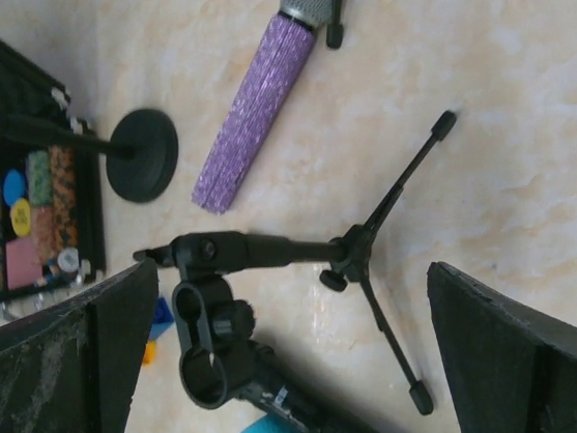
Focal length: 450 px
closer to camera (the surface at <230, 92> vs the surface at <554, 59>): the surface at <554, 59>
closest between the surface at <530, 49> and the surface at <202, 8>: the surface at <530, 49>
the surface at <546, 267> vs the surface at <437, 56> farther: the surface at <437, 56>
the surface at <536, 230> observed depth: 291 millimetres
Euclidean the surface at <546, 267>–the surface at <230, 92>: 324 millimetres
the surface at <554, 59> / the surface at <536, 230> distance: 116 millimetres
